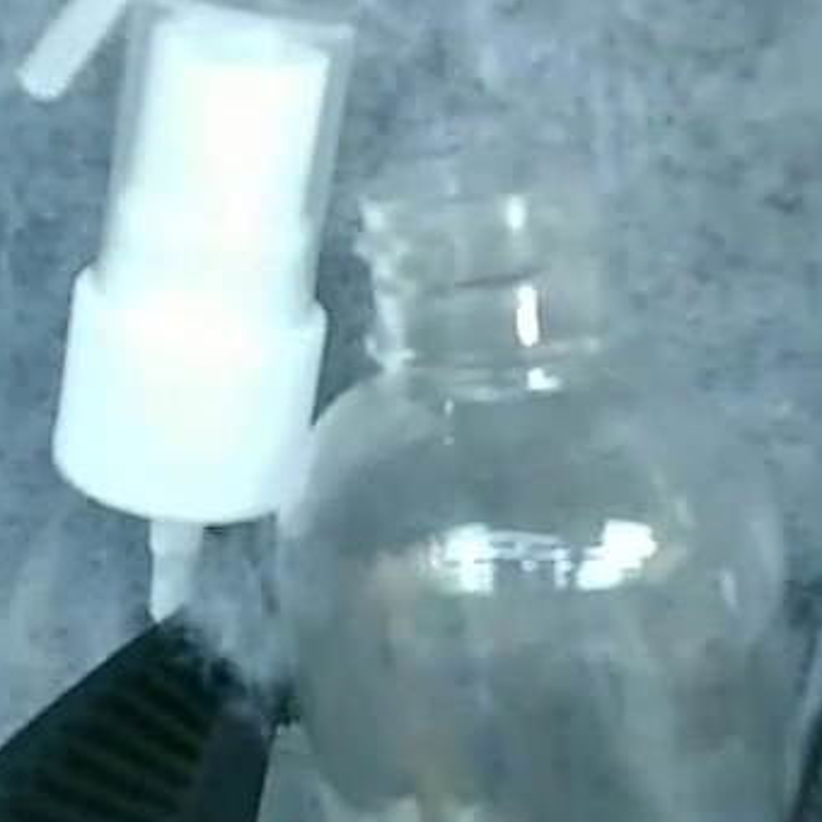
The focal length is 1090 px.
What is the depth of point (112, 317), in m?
0.09
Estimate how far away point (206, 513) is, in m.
0.10
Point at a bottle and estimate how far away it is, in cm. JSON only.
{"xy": [535, 559], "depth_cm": 10.1}
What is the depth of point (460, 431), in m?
0.10
